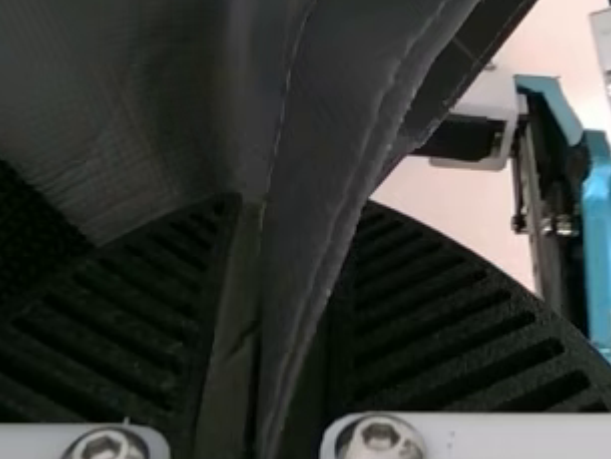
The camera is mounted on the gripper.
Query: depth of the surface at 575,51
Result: Around 0.516m
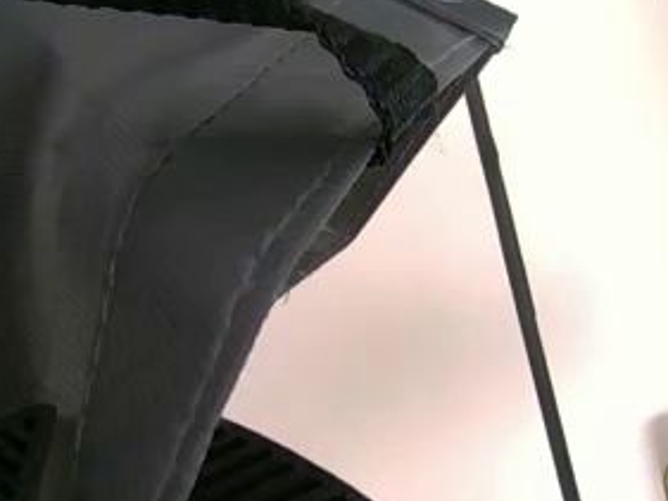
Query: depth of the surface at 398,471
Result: Around 0.484m
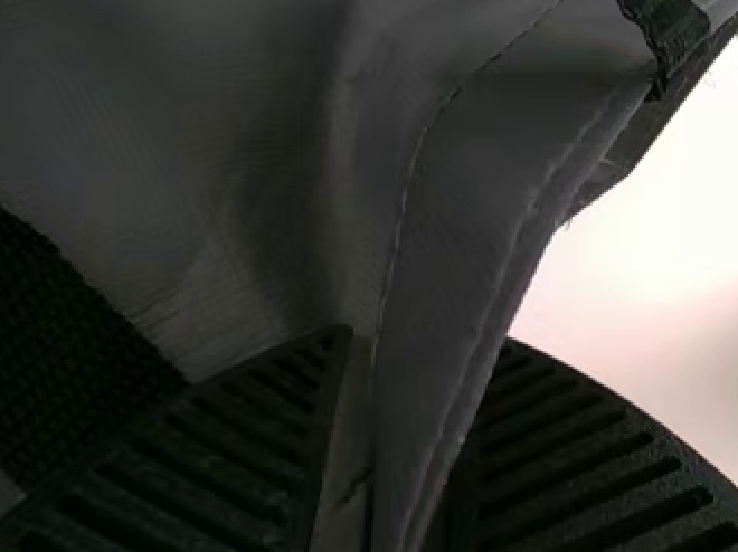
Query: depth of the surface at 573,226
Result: Around 0.450m
